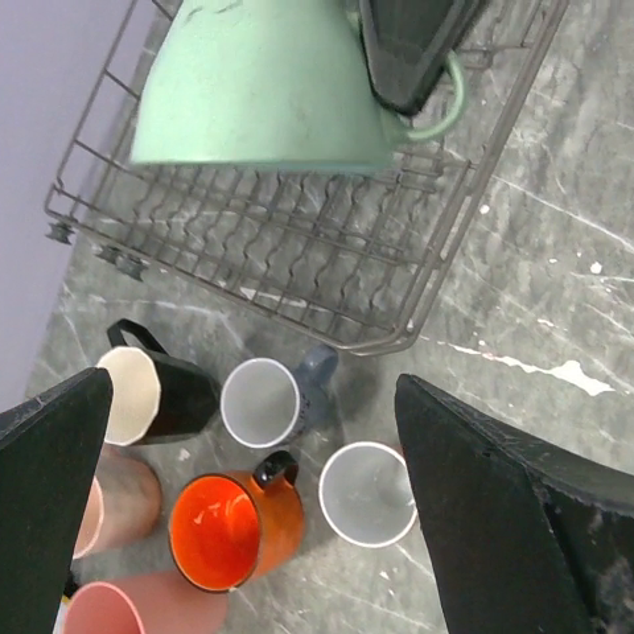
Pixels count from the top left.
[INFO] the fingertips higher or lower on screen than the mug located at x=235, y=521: higher
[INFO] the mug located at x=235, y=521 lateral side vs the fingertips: left
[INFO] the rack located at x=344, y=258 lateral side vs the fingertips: right
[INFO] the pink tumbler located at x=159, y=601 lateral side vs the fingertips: left
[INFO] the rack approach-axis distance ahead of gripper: 10.8 in
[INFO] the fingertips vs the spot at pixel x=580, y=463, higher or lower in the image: higher
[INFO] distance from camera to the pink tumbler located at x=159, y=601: 15.6 in
